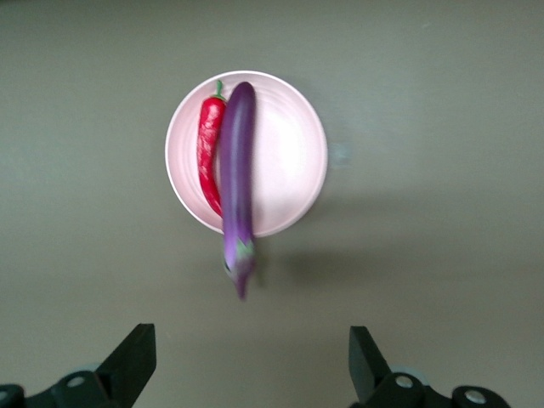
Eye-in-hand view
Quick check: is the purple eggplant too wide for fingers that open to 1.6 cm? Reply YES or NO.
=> YES.
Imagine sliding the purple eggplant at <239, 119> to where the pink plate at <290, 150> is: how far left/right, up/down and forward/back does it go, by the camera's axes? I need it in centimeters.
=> 5.9 right, 3.1 down, 3.1 forward
